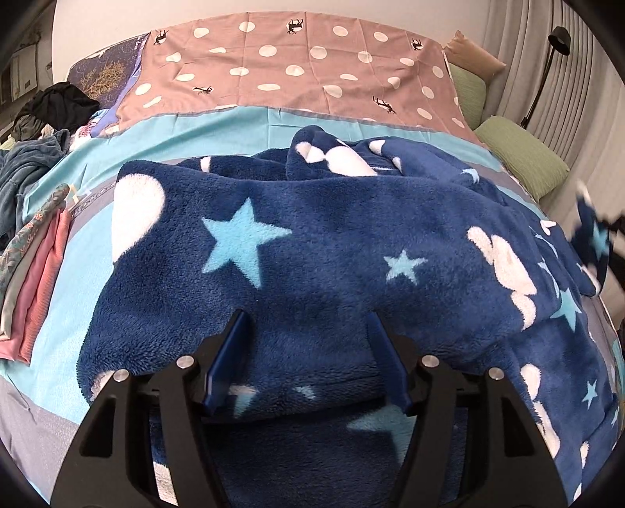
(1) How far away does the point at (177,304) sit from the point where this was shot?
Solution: about 9.8 centimeters
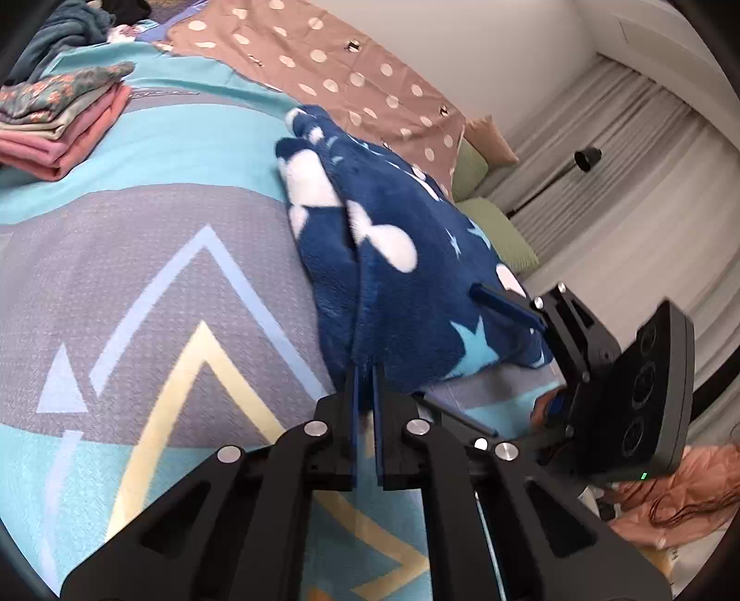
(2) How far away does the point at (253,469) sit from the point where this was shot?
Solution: about 6.5 centimeters
